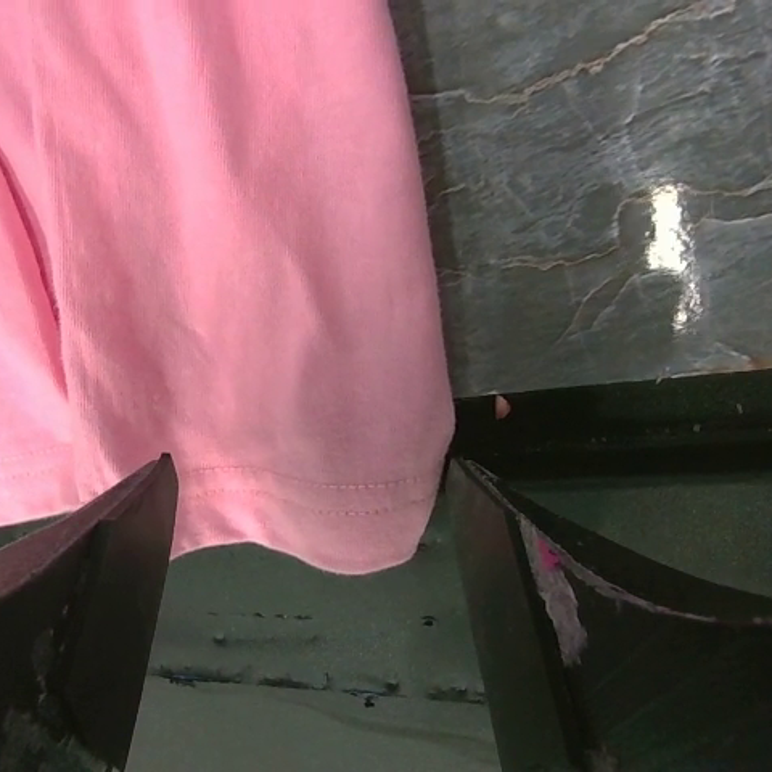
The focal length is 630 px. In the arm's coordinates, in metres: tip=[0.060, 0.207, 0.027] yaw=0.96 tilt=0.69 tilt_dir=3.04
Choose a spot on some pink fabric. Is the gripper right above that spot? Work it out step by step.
Pink fabric: pixel (118, 234)
Spot straight below the gripper: (319, 468)
Error right in the image ≈ -0.051 m
Error up in the image ≈ 0.056 m
Image right, in the arm's axes = (cos(yaw), sin(yaw)) = (cos(0.96), sin(0.96)) = (0.574, 0.819)
Image up, in the arm's axes = (-sin(yaw), cos(yaw)) = (-0.819, 0.574)
Move = error right × image right + error up × image up = -0.051 × (0.574, 0.819) + 0.056 × (-0.819, 0.574) = (-0.075, -0.010) m
Goal = tip + move = (0.060, 0.207) + (-0.075, -0.010) = (-0.015, 0.197) m
Distance to move = √((-0.075)² + (-0.010)²) = 0.076 m
Lined up (within 0.02 m)? 0.076 ≥ 0.02, so no
